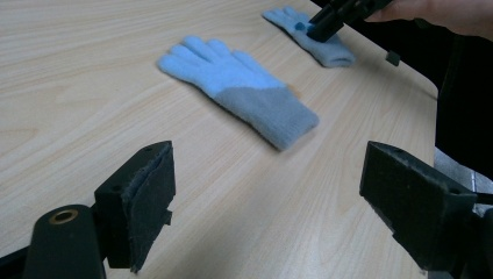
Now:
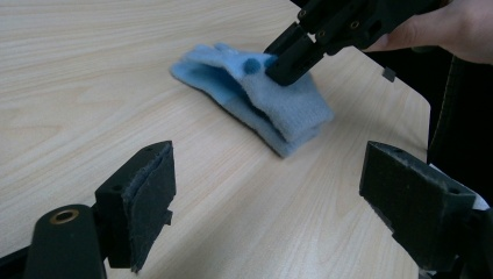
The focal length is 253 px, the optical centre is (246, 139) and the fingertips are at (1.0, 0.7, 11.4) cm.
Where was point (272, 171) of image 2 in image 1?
[269, 166]
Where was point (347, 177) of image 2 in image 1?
[349, 169]
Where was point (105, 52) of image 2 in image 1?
[86, 48]
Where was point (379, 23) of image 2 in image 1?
[373, 2]
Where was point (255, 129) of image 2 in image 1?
[249, 122]
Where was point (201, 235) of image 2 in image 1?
[195, 236]
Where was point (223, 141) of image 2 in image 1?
[215, 136]
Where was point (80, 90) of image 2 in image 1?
[59, 89]
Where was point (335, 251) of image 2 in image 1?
[337, 250]
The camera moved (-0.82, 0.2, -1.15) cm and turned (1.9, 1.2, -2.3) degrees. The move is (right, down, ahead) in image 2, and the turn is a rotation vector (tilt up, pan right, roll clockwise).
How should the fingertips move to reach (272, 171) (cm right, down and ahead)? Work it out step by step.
Match in image 1: (269, 166)
Lens distortion: small
Without the rotation = (269, 166) rotated by (-1.9, -1.2, 2.3) degrees = (262, 175)
Shift in x = 262 - 272 = -10 px
Pixels from centre = 262 - 246 = 16 px
Depth = (focal length * move right - pixels from centre * move ahead) / shift = (253 * (-0.82) - 16 * (-1.15)) / (-10) = (-207.46 - (-18.4)) / (-10) = -189.06 / (-10) = 18.9 cm
Right of the camera = (x - centre x) * depth / focal length = (272 - 246) * 18.9 / 253 = 1.9 cm
Down from the camera = (y - centre y) * depth / focal length = (171 - 139) * 18.9 / 253 = 2.4 cm
Offset = (right, down, depth) - fingertips = (1.9, 2.4, 18.9) - (1.0, 0.7, 11.4) = (0.9, 1.7, 7.5) cm
Would closing now pinch that exact spot? no
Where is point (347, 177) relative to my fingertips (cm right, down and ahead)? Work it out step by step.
Match in image 1: (349, 169)
Lens distortion: small
Without the rotation = (349, 169) rotated by (-1.9, -1.2, 2.3) degrees = (342, 181)
Shift in x = 342 - 347 = -5 px, too small to triangulate
Depth ~ 21.6 cm
Right of the camera = (x - centre x) * depth / focal length = (347 - 246) * 21.6 / 253 = 8.6 cm
Down from the camera = (y - centre y) * depth / focal length = (177 - 139) * 21.6 / 253 = 3.2 cm
Offset = (right, down, depth) - fingertips = (8.6, 3.2, 21.6) - (1.0, 0.7, 11.4) = (7.6, 2.5, 10.2) cm
Would closing now pinch that exact spot? no
